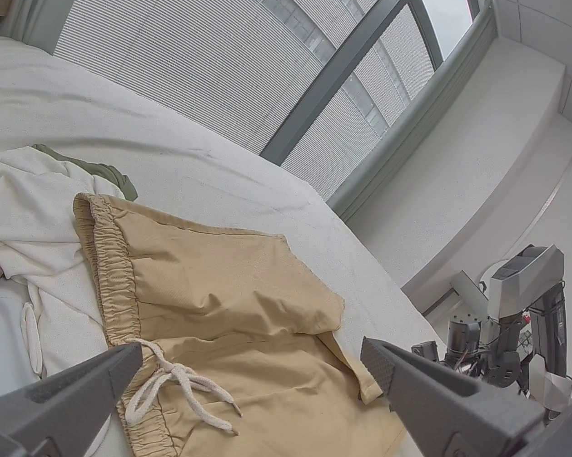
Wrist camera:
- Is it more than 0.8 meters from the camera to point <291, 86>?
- Yes.
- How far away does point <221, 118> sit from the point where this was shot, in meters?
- Around 1.21 meters.
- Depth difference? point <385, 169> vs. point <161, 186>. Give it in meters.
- Around 1.55 meters.
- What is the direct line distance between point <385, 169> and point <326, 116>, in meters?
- Around 0.79 meters.
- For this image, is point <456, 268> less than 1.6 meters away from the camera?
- No.
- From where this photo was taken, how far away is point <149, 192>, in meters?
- Around 0.36 meters.
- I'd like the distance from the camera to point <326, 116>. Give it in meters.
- Around 1.47 meters.
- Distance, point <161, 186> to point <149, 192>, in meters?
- Around 0.04 meters.
